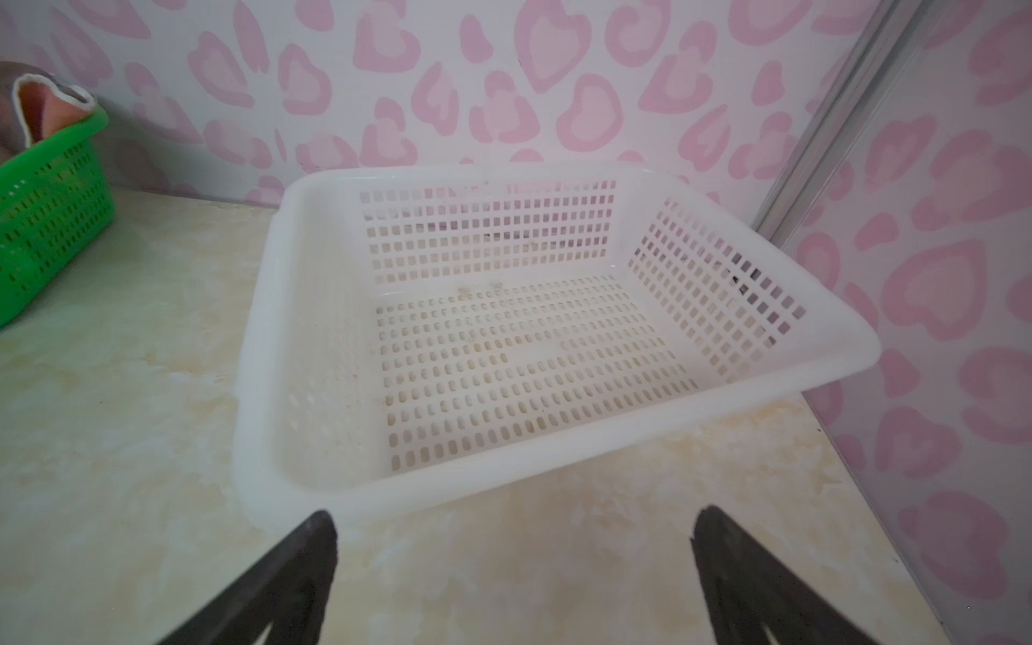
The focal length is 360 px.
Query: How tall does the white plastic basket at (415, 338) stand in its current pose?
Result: About 10.7 cm.
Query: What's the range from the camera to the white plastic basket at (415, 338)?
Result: About 31.2 cm.
